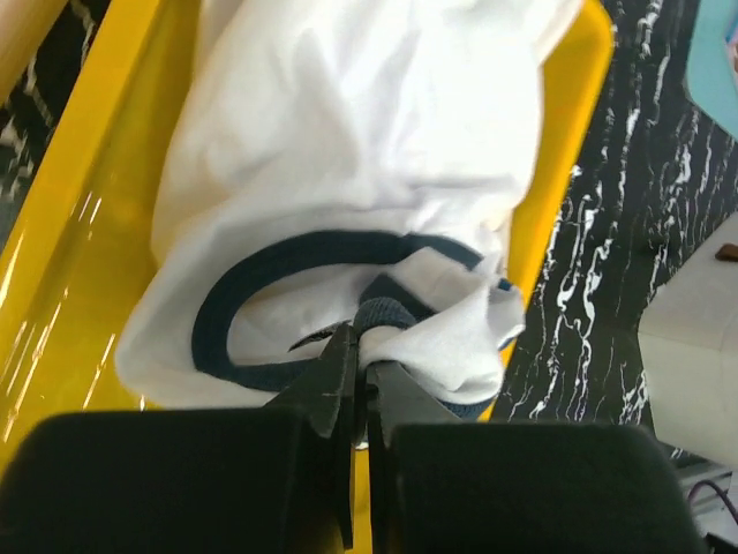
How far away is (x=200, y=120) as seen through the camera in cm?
17.3

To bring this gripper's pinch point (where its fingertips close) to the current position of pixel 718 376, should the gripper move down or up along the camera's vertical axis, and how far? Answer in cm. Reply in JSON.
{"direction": "down", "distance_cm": 7.5}

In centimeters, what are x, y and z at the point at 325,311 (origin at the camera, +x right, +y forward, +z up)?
(-1.9, 18.8, -1.2)

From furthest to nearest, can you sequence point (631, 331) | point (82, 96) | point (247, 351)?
point (631, 331) > point (247, 351) > point (82, 96)

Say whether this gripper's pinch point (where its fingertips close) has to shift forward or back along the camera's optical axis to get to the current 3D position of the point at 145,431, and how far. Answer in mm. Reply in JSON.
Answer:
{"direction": "back", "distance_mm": 116}

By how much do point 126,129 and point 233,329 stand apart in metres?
0.10

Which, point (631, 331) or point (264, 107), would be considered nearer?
point (264, 107)

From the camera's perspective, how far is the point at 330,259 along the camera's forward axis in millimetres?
173

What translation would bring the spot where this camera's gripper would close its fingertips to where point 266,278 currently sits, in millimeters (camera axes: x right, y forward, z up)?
(-38, 26, 20)

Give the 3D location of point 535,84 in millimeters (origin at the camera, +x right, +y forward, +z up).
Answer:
(89, 240, 106)

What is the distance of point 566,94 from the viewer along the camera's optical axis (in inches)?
11.39

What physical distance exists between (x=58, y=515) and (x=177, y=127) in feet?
0.58

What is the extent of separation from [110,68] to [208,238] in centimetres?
6.2

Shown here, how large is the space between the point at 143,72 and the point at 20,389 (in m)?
0.15

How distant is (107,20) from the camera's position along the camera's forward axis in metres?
0.14

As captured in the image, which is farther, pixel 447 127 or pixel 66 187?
pixel 447 127

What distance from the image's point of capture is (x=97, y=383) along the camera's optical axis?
8.13 inches

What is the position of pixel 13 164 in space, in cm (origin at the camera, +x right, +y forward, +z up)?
(-14.7, 18.3, 4.8)

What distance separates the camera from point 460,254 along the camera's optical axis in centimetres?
21.5

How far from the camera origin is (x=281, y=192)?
0.572ft

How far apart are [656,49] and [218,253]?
480 millimetres

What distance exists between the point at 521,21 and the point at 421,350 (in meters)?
0.19

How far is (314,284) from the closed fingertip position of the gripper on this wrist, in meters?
0.04

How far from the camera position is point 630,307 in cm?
46.9

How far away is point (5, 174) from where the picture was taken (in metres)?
0.18

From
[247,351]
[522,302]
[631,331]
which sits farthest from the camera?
[631,331]

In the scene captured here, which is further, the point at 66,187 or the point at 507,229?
the point at 507,229
